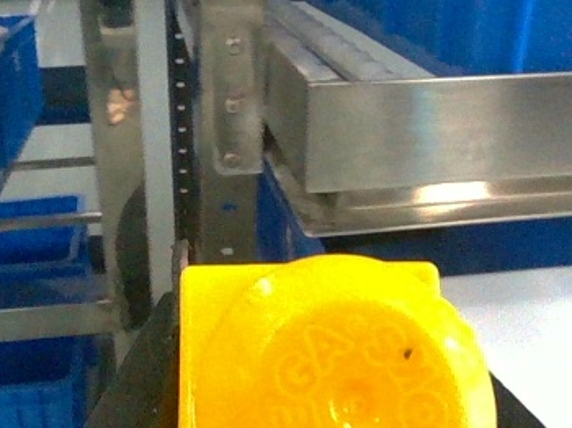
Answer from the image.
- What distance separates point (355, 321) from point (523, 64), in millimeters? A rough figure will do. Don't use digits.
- three hundred eighty-one millimetres
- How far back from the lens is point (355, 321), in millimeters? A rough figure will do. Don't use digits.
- sixty-seven millimetres
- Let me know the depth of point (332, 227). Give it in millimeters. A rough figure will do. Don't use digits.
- four hundred thirty-seven millimetres
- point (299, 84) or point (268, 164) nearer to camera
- point (299, 84)
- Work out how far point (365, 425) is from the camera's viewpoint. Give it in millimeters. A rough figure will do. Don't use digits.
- sixty-five millimetres
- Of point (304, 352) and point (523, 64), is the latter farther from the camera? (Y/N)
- Y
